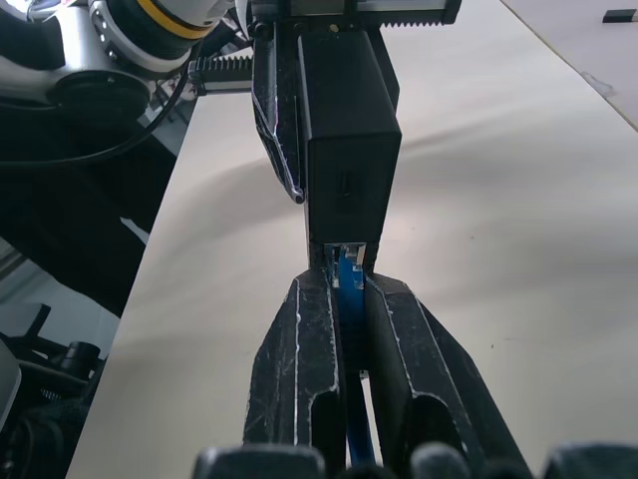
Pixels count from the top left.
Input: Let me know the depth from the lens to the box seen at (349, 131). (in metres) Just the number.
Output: 0.077
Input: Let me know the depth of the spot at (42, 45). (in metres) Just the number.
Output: 0.237
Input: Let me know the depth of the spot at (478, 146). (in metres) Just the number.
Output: 0.281
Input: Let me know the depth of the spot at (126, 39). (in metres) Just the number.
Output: 0.232
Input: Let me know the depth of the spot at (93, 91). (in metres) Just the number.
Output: 0.253
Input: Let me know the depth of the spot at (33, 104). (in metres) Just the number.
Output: 0.262
